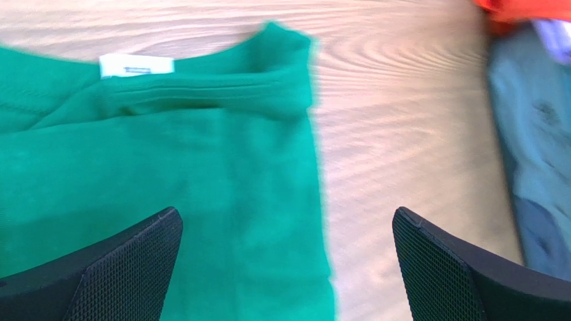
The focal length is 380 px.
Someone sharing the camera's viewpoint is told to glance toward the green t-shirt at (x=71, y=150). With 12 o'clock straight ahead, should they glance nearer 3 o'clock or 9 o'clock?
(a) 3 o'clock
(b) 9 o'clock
b
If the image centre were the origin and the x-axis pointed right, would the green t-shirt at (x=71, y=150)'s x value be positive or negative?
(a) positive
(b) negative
b
